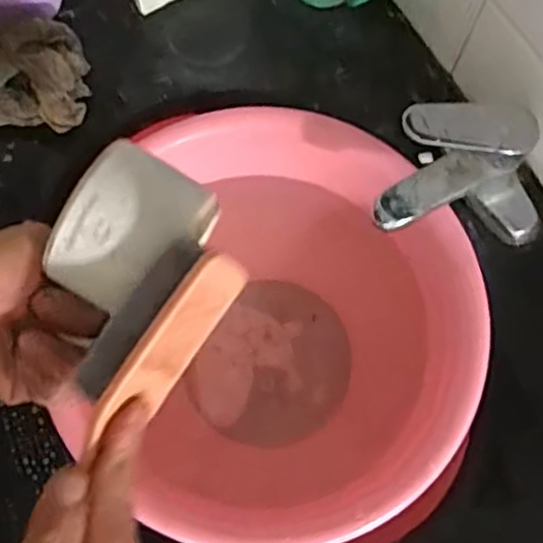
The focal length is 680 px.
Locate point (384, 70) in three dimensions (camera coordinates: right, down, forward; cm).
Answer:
(9.9, -17.7, 61.1)

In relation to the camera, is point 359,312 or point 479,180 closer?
point 479,180

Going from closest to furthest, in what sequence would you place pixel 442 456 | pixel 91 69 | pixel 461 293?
pixel 442 456 → pixel 461 293 → pixel 91 69

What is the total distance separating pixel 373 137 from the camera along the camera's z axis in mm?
573

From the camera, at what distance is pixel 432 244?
0.56 meters

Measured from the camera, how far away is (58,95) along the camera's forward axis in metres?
0.54

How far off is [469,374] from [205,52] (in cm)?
35.5

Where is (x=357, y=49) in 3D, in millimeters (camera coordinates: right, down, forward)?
(75, -193, 601)

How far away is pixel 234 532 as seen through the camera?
0.49 m

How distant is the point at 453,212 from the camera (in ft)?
1.79

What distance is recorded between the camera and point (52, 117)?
555mm

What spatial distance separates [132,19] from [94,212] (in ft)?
1.13

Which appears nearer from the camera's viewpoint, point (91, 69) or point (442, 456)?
point (442, 456)

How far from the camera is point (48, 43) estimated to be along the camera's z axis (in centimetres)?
55.4

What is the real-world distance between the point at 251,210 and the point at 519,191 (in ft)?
0.85

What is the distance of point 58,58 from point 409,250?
1.063 ft

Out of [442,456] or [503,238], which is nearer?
[442,456]

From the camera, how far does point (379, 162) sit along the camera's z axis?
1.899 ft

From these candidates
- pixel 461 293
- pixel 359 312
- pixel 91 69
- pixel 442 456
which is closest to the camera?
pixel 442 456

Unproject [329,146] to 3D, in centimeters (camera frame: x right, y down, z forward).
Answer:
(4.9, -10.6, 58.2)

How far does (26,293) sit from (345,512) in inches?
10.99

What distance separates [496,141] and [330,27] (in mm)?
200

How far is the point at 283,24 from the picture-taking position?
62.1 centimetres
